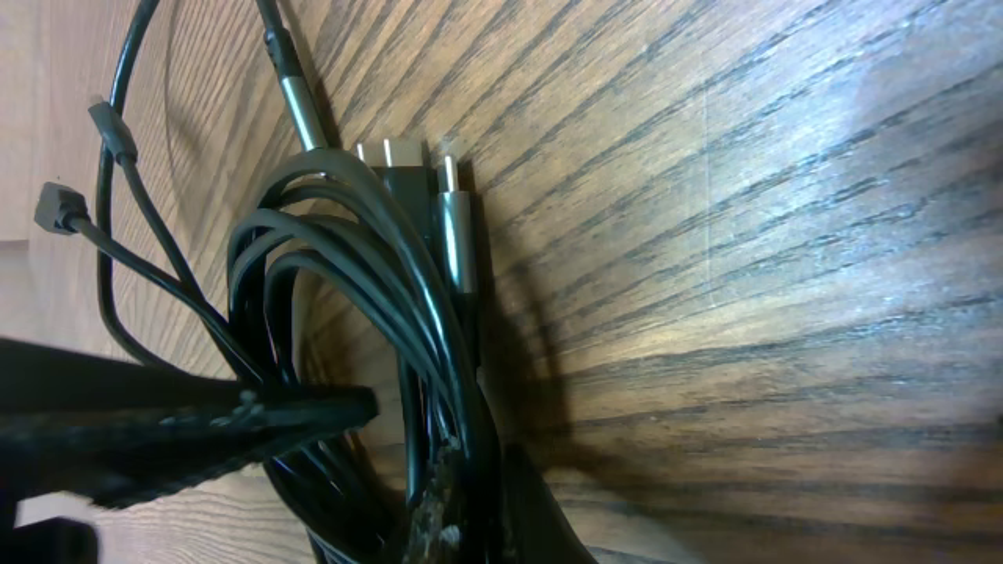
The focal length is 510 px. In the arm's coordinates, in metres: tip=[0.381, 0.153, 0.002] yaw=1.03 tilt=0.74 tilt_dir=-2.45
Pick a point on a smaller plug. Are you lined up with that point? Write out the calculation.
Smaller plug: pixel (60, 209)
Spot straight below the gripper: (541, 438)
Offset right in the image ≈ -0.189 m
Offset up in the image ≈ 0.041 m
Image right, in the arm's axes = (cos(yaw), sin(yaw)) = (cos(1.03), sin(1.03)) = (0.515, 0.857)
Image up, in the arm's axes = (-sin(yaw), cos(yaw)) = (-0.857, 0.515)
Move = offset right × image right + offset up × image up = -0.189 × (0.515, 0.857) + 0.041 × (-0.857, 0.515) = (-0.132, -0.141) m
Goal = tip + move = (0.381, 0.153) + (-0.132, -0.141) = (0.249, 0.012) m
Length of the move = √((-0.132)² + (-0.141)²) = 0.193 m
Lined up (within 0.02 m)? 0.193 ≥ 0.02, so no
